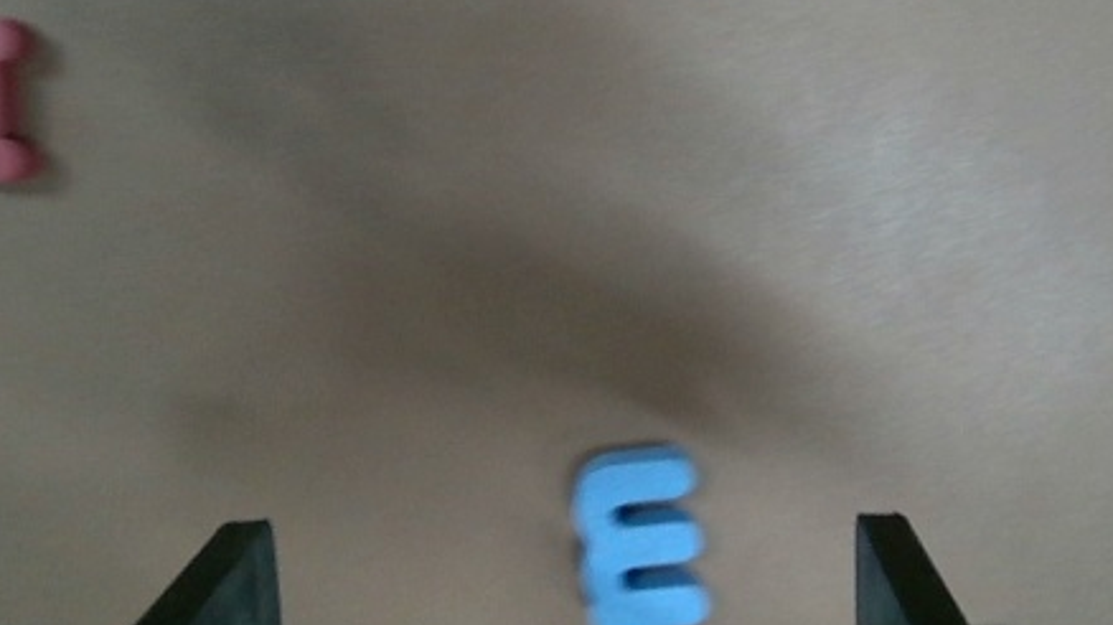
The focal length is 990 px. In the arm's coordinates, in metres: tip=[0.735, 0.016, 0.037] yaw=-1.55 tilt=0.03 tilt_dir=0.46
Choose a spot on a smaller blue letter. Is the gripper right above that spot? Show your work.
Smaller blue letter: pixel (636, 537)
Spot straight below the gripper: (582, 446)
Gap right in the image ~ 0.011 m
Gap up in the image ~ -0.016 m
Image right, in the arm's axes = (cos(yaw), sin(yaw)) = (cos(-1.55), sin(-1.55)) = (0.021, -1.000)
Image up, in the arm's axes = (-sin(yaw), cos(yaw)) = (1.000, 0.021)
Move = gap right * image right + gap up * image up = 0.011 * (0.021, -1.000) + (-0.016) * (1.000, 0.021) = (-0.016, -0.011) m
Target = tip + move = (0.735, 0.016) + (-0.016, -0.011) = (0.719, 0.005) m
Distance to move = sqrt((-0.016)**2 + (-0.011)**2) = 0.019 m
Lined up (within 0.02 m)? 0.019 < 0.02, so yes
